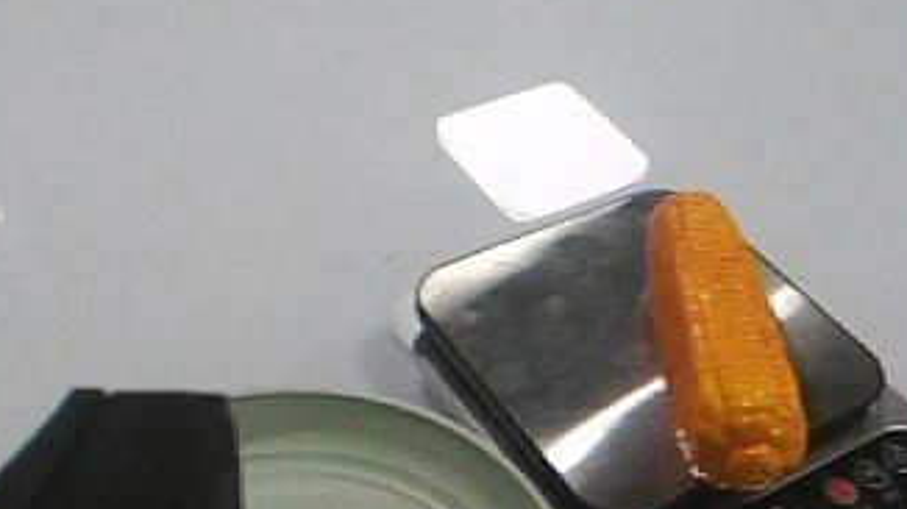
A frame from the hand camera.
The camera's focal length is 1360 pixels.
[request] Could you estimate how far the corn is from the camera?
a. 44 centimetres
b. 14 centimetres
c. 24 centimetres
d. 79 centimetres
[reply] a.
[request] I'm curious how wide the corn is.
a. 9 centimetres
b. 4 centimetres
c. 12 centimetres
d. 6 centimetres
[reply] b.
